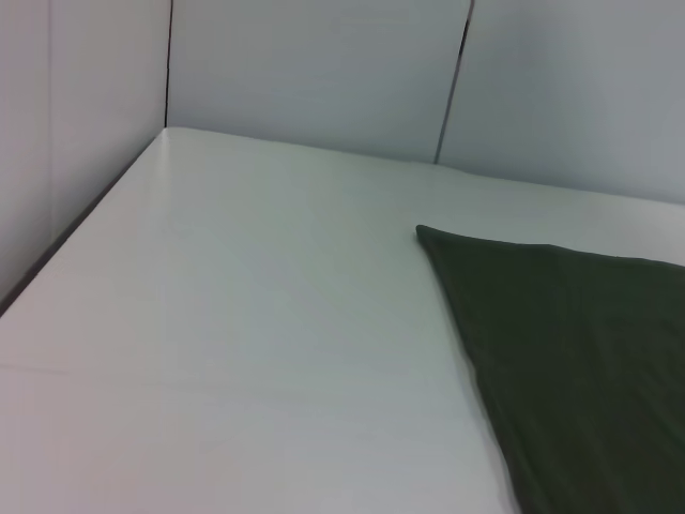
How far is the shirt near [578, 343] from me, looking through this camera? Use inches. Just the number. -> 19.6
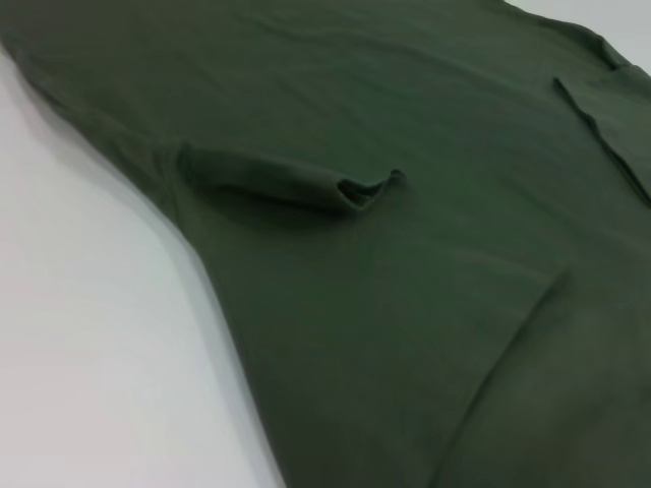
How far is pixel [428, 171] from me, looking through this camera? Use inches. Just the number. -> 15.0
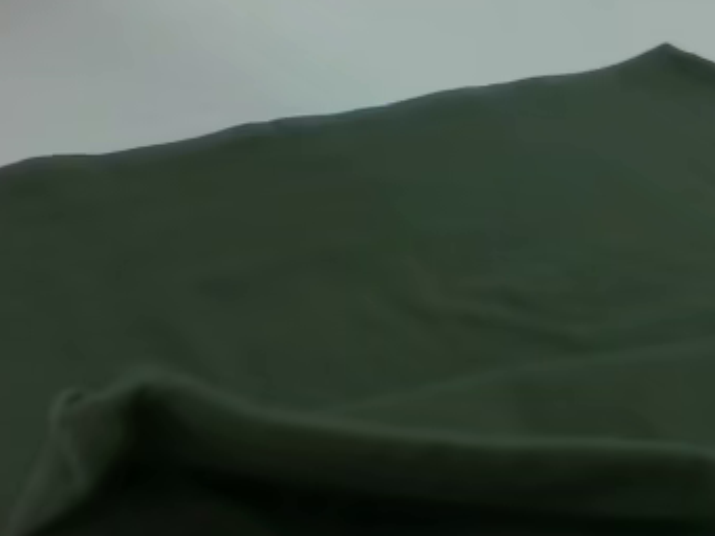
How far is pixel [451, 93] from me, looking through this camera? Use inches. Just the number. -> 26.4
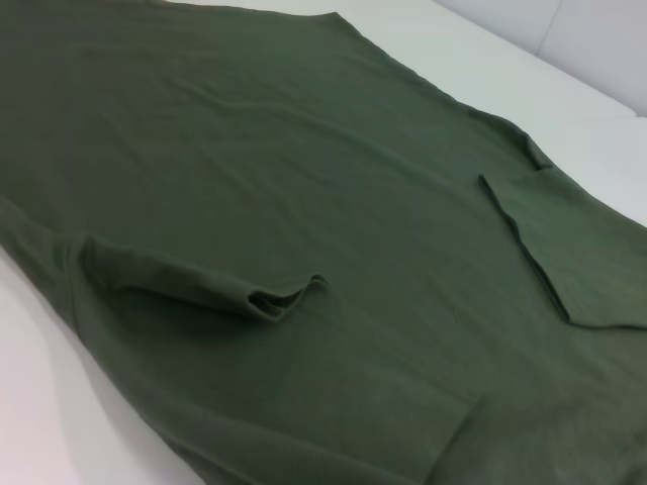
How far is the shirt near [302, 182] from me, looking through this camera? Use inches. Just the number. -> 17.4
